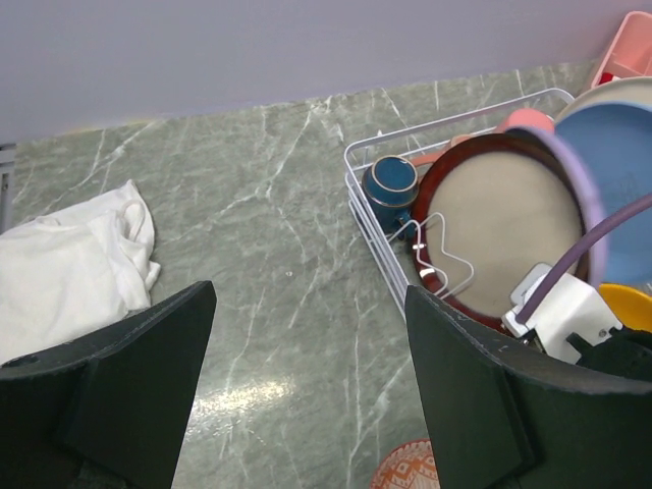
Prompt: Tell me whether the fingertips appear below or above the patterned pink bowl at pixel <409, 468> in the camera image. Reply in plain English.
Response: The fingertips appear above the patterned pink bowl at pixel <409, 468> in the camera image.

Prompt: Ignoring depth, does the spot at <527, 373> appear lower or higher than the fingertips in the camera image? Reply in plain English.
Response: The spot at <527, 373> is lower in the camera image.

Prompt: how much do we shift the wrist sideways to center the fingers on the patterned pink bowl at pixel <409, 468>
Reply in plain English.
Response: The left-right offset of the patterned pink bowl at pixel <409, 468> with respect to the end effector is 9.0 cm right.

